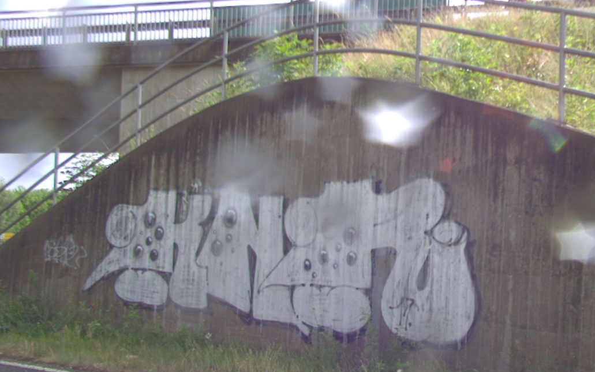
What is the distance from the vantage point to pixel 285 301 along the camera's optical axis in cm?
795

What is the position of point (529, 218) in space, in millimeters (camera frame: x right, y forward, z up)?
(2373, 5629, -310)

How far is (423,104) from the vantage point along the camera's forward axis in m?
6.77

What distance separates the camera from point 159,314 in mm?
9490

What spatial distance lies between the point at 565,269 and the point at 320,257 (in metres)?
3.33

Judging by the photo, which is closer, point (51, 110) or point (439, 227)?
point (439, 227)

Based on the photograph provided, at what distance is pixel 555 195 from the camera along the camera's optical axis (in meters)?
5.50

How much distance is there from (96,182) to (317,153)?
181 inches

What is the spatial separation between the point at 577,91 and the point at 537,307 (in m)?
2.48

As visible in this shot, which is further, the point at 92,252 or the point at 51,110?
the point at 51,110

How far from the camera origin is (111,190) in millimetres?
10391

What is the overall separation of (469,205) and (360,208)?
1.55 m

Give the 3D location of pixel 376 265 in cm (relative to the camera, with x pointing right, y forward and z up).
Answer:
(98, 700, -95)

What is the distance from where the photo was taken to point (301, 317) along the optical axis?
7.78 meters

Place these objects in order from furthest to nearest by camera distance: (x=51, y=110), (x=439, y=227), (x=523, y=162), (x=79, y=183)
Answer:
(x=51, y=110) → (x=79, y=183) → (x=439, y=227) → (x=523, y=162)

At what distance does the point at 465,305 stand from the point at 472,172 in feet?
4.70

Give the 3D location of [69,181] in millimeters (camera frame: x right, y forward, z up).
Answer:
(-4088, 11238, 57)

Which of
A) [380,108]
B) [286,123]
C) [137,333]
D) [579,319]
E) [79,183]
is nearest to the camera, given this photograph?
[579,319]

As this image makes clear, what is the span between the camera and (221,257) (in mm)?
8804

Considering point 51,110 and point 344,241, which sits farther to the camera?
point 51,110

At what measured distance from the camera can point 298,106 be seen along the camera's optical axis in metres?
8.25

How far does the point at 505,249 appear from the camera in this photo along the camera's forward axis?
5.81 meters

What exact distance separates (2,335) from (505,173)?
6.92 meters
